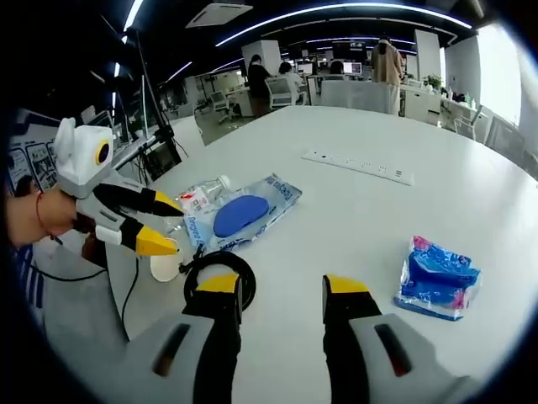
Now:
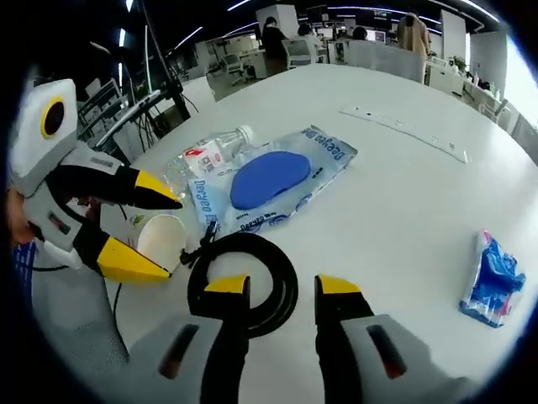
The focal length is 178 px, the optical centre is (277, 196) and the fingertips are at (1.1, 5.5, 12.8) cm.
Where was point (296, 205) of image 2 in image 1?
[256, 233]
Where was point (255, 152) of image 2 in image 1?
[231, 196]
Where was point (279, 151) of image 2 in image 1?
[248, 195]
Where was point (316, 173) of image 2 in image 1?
[271, 210]
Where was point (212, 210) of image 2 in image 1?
[200, 237]
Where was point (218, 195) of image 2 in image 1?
[204, 227]
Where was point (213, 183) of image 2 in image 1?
[201, 219]
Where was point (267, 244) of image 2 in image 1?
[238, 259]
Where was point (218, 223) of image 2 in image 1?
[205, 246]
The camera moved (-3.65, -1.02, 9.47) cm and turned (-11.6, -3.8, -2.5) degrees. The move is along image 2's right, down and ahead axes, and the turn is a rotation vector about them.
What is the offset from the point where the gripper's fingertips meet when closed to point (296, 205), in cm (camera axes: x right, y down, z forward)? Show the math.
Same point in image 1: (256, 233)
Lens distortion: small
With the camera's turn undone = (256, 233) rotated by (11.6, 3.8, 2.5) degrees = (267, 196)
Disparity in x = 267 - 296 = -29 px
Pixels from centre = 267 - 277 = -10 px
Depth = (focal length · move right - pixels from centre · move ahead) / disparity = (178 · (-3.65) - (-10) · 9.47) / (-29) = (-649.7 - (-94.7)) / (-29) = -555 / (-29) = 19.1 cm
Right of the camera = (x - centre x) · depth / focal length = (296 - 277) · 19.1 / 178 = 2.0 cm
Down from the camera = (y - centre y) · depth / focal length = (205 - 196) · 19.1 / 178 = 1.0 cm
From the fingertips = (right, down, depth) - fingertips = (2.0, 1.0, 19.1) - (1.1, 5.5, 12.8) = (0.9, -4.5, 6.3) cm
Is that point where the fingertips would close? no
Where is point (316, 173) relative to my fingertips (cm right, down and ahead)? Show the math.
Same point in image 1: (271, 210)
Lens distortion: small
With the camera's turn undone = (271, 210) rotated by (11.6, 3.8, 2.5) degrees = (283, 174)
Disparity in x = 283 - 316 = -33 px
Pixels from centre = 283 - 277 = 6 px
Depth = (focal length · move right - pixels from centre · move ahead) / disparity = (178 · (-3.65) - 6 · 9.47) / (-33) = (-649.7 - 56.82) / (-33) = -706.52 / (-33) = 21.4 cm
Right of the camera = (x - centre x) · depth / focal length = (316 - 277) · 21.4 / 178 = 4.7 cm
Down from the camera = (y - centre y) · depth / focal length = (173 - 196) · 21.4 / 178 = -2.8 cm
From the fingertips = (right, down, depth) - fingertips = (4.7, -2.8, 21.4) - (1.1, 5.5, 12.8) = (3.6, -8.3, 8.6) cm
Is that point where the fingertips would close? no
